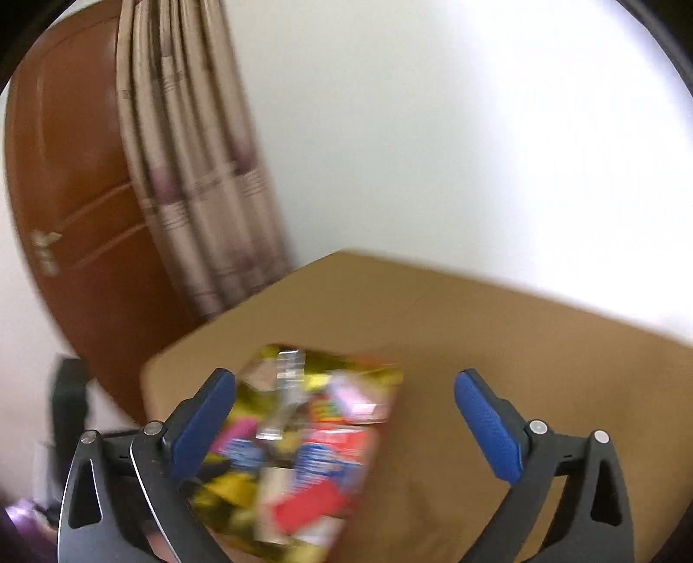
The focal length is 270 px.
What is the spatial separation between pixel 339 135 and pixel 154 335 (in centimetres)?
97.0

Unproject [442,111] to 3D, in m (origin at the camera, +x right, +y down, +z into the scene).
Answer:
(0.181, -0.331, 0.372)

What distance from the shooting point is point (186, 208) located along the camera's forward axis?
2.398 feet

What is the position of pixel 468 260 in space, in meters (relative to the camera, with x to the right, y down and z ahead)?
(0.267, -0.072, 0.514)

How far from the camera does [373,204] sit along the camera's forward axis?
2.031ft

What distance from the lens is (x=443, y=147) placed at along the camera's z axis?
0.416 metres

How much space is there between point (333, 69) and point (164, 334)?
106.8 cm

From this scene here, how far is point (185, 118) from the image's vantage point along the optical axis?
607 mm

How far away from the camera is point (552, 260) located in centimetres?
37.5

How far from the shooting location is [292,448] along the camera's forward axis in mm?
195

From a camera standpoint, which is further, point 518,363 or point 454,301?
point 454,301

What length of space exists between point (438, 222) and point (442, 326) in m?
0.248

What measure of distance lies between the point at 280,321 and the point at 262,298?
0.138m

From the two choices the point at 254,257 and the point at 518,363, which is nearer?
the point at 518,363

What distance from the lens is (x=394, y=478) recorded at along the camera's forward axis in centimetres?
22.1

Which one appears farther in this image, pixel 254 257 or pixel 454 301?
pixel 254 257

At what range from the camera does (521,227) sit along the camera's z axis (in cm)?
39.4

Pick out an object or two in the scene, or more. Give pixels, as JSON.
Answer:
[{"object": "blurred tray", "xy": [225, 485]}]
